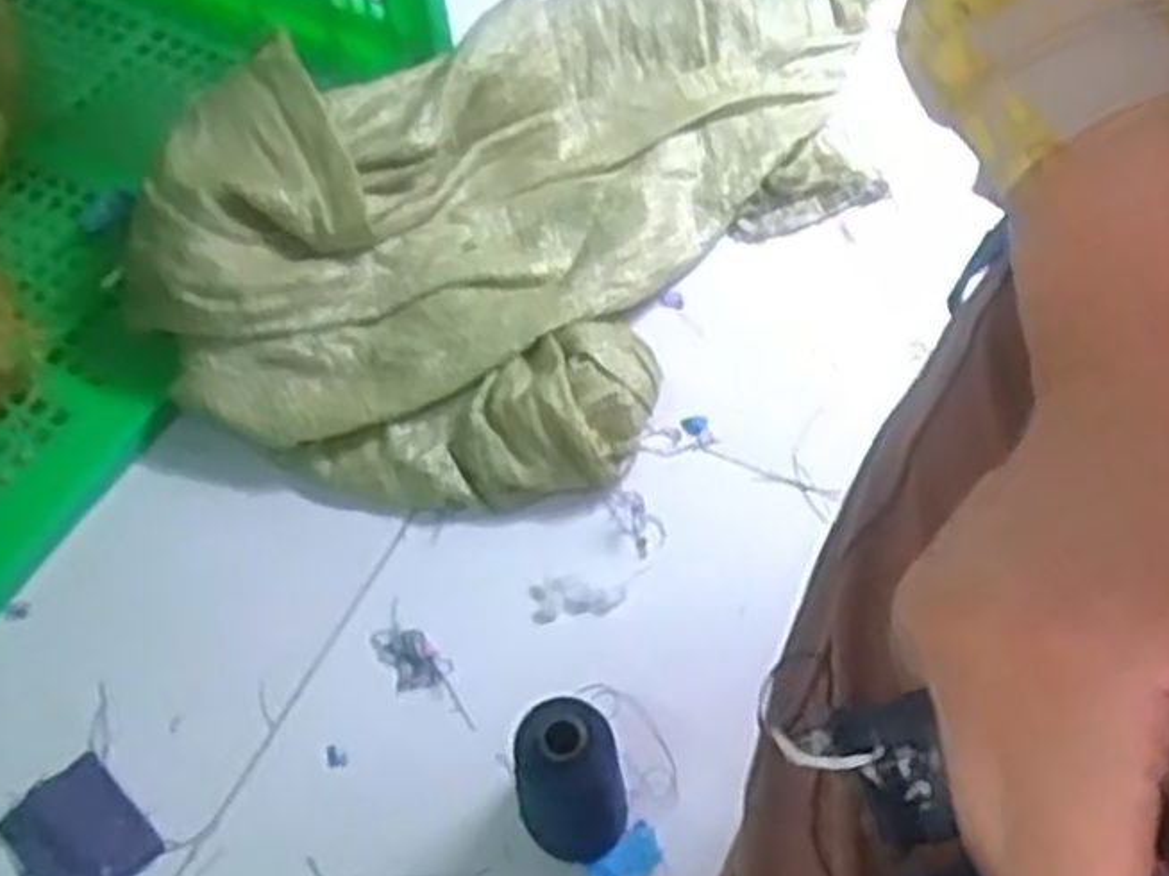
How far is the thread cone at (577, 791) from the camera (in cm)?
67.9
